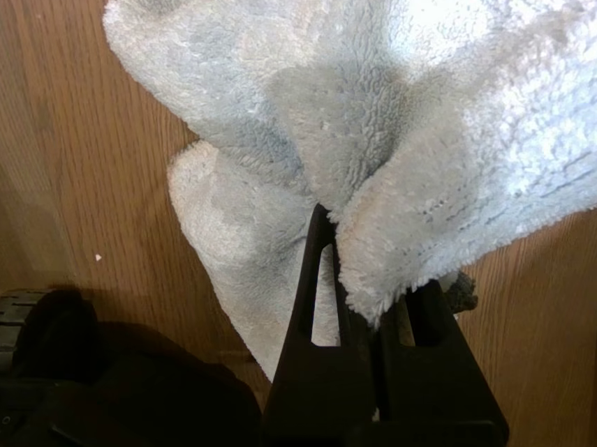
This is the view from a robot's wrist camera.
Can you tell how much farther the camera is from the spot at [155, 158] than from the spot at [572, 229] in centimeters? Tell me briefly.
9.4cm more distance.

camera to the spot at [116, 95] distance pls
[centimeters] Tell me briefly.
Close to 42.9cm.

How far into the scene is the spot at [38, 314], counting from the camera in centimeters? Tell me briefly.
About 45.4cm from the camera.

Does the spot at [8, 310] lie beyond 110cm of the camera?
Nope

How far off is the spot at [45, 156] from whoever took this picture in centimeters? Tell me briefly.
Roughly 46.5cm from the viewpoint.

camera to the spot at [75, 182] distance pls
[centimeters] Tell me briefly.
Around 47.3cm.

Distance from the spot at [75, 182] to the spot at [45, 156] in centimeters? Tell me briefly.
Approximately 3.8cm.

